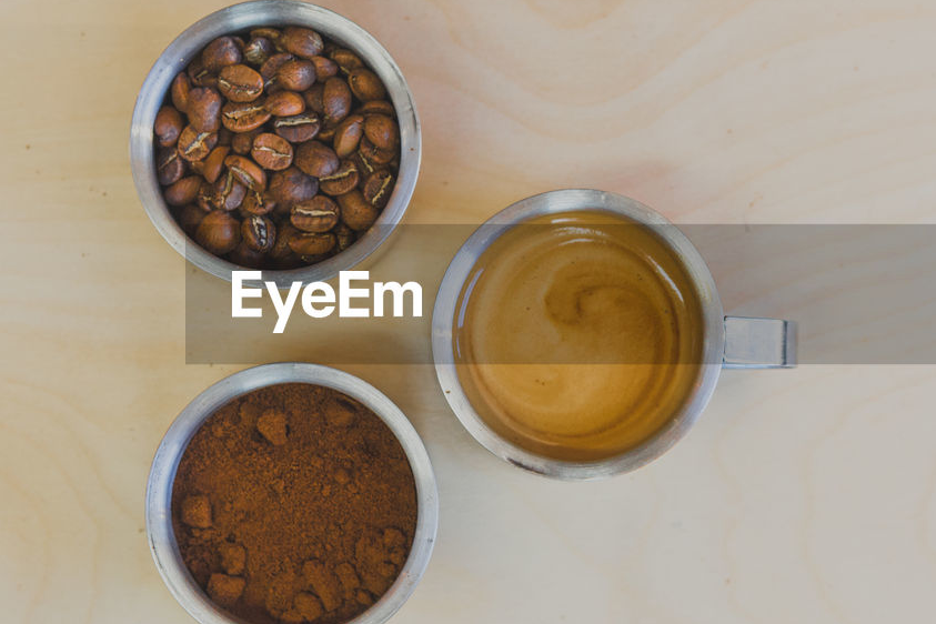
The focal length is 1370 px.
depth of the stainless steel espresso cup near <713, 353> (millimeters): 301
camera depth of the metal container with ground coffee near <292, 509> (millimeters): 306
the metal container with coffee beans near <275, 141> depth (millimeters): 307
distance camera to the spot at pixel <348, 179> (millimeters): 308
